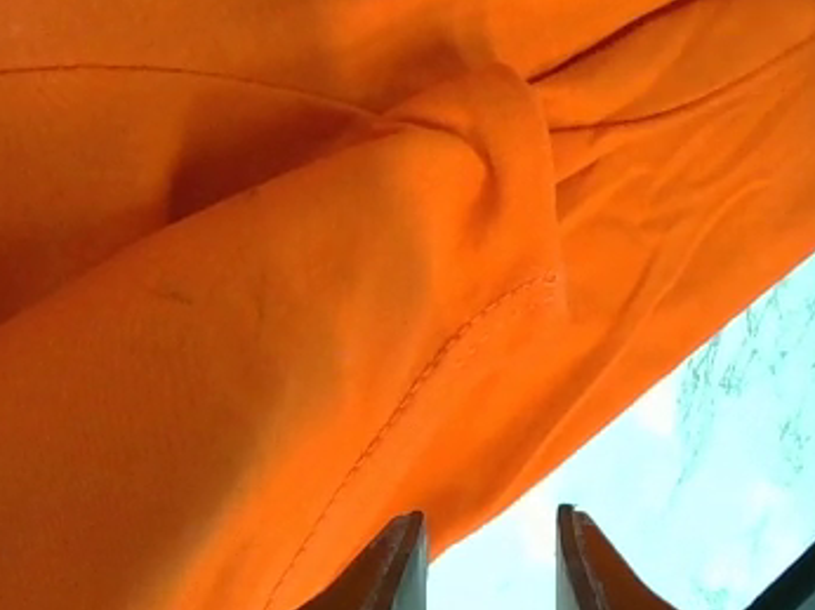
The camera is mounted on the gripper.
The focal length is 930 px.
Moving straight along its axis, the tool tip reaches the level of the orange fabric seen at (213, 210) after 0.038 m.
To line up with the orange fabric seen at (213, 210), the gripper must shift left.
